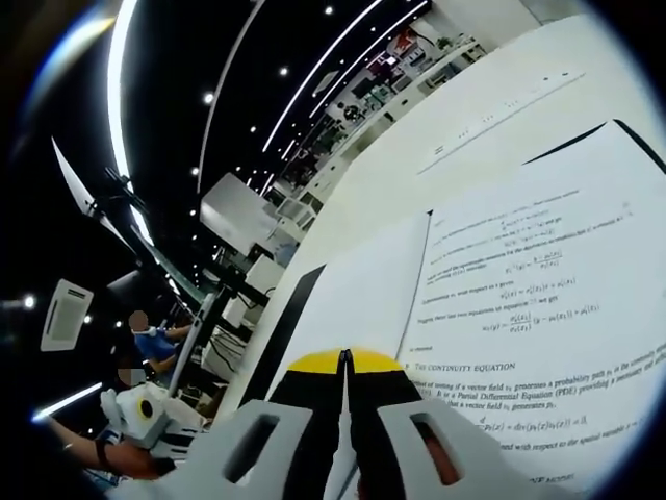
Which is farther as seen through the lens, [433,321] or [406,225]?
[406,225]

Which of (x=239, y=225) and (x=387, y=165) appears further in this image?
(x=239, y=225)

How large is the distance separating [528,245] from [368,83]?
5.636 meters

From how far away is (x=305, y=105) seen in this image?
4.615 m

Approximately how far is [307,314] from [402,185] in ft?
0.811

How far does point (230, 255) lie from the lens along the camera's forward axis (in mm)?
4740

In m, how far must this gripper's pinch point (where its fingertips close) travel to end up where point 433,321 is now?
0.059

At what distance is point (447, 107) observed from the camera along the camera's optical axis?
0.394m

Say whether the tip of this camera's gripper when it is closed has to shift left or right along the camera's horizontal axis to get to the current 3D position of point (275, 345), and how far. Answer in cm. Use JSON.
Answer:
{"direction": "left", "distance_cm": 11.7}

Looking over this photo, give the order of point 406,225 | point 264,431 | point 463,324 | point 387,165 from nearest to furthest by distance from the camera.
point 264,431 → point 463,324 → point 406,225 → point 387,165

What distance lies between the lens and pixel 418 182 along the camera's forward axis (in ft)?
0.944

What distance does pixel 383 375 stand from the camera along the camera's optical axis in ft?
0.270

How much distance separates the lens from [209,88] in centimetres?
188.4

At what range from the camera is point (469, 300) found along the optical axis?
0.114 meters

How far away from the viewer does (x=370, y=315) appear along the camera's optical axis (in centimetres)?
19.2

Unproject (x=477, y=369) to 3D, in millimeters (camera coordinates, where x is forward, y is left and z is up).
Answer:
(83, -68, -57)

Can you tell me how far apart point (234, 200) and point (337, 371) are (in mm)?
4752

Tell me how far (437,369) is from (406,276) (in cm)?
9.4

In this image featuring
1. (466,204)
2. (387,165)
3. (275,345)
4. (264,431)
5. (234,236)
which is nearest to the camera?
(264,431)

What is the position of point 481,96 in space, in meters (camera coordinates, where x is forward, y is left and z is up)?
(0.279, -0.274, 0.311)

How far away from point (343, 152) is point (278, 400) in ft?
8.834

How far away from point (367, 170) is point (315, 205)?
2.602 metres

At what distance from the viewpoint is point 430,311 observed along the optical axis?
0.136 meters

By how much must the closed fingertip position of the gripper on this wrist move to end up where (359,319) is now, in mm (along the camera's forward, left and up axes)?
(76, -13, 1)

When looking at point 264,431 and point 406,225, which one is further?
point 406,225

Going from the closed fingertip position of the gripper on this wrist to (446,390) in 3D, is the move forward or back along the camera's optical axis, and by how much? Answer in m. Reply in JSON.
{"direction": "back", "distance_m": 0.036}

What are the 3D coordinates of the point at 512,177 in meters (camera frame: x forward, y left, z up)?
(0.136, -0.145, 0.066)
